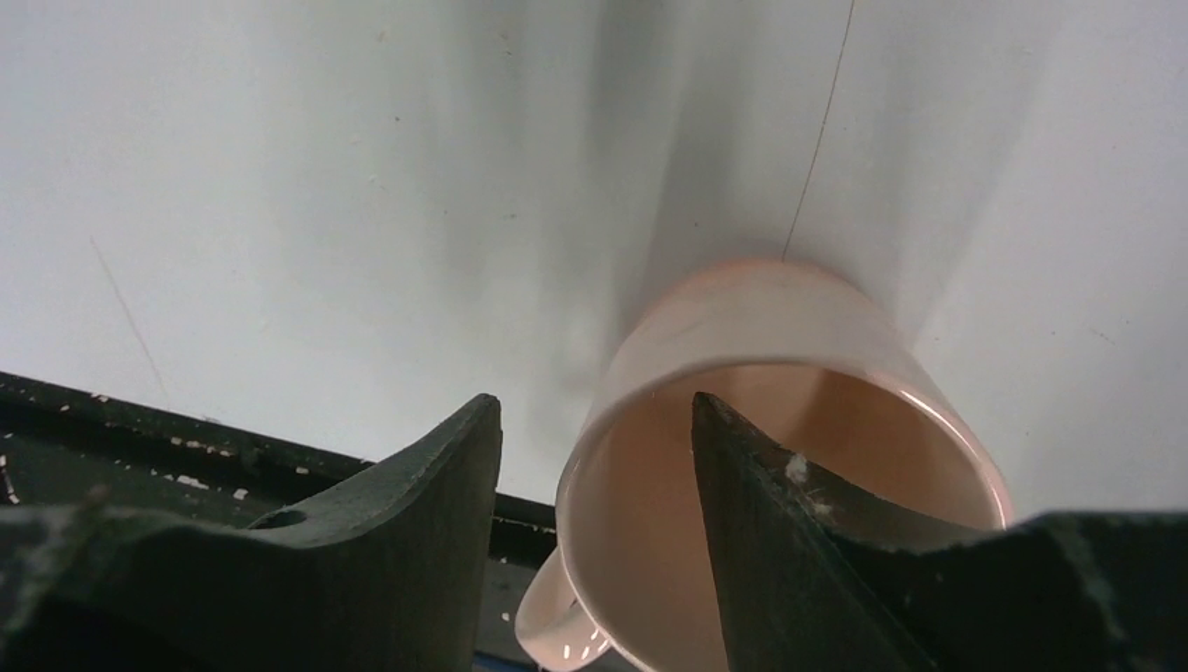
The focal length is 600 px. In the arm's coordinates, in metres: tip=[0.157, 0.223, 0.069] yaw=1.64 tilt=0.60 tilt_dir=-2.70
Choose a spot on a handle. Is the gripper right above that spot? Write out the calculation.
Handle: pixel (562, 640)
Where the gripper would land: (596, 407)
Offset right in the picture ~ -0.005 m
Offset up in the picture ~ -0.057 m
Picture right, in the arm's axes = (cos(yaw), sin(yaw)) = (cos(1.64), sin(1.64)) = (-0.069, 0.998)
Picture up, in the arm's axes = (-sin(yaw), cos(yaw)) = (-0.998, -0.069)
Move = offset right * picture right + offset up * picture up = -0.005 * (-0.069, 0.998) + (-0.057) * (-0.998, -0.069) = (0.057, -0.001) m
Target = tip + move = (0.157, 0.223) + (0.057, -0.001) = (0.214, 0.222) m
Distance to move = sqrt(0.057**2 + (-0.001)**2) = 0.057 m
Lined up (within 0.02 m)? 0.057 >= 0.02, so no
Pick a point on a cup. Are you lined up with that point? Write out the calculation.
Cup: pixel (765, 335)
Where the gripper would land: (596, 407)
Offset right in the picture ~ 0.037 m
Offset up in the picture ~ 0.029 m
Picture right, in the arm's axes = (cos(yaw), sin(yaw)) = (cos(1.64), sin(1.64)) = (-0.069, 0.998)
Picture up, in the arm's axes = (-sin(yaw), cos(yaw)) = (-0.998, -0.069)
Move = offset right * picture right + offset up * picture up = 0.037 * (-0.069, 0.998) + 0.029 * (-0.998, -0.069) = (-0.031, 0.035) m
Target = tip + move = (0.157, 0.223) + (-0.031, 0.035) = (0.126, 0.258) m
Distance to move = sqrt((-0.031)**2 + 0.035**2) = 0.047 m
Lined up (within 0.02 m)? 0.047 >= 0.02, so no
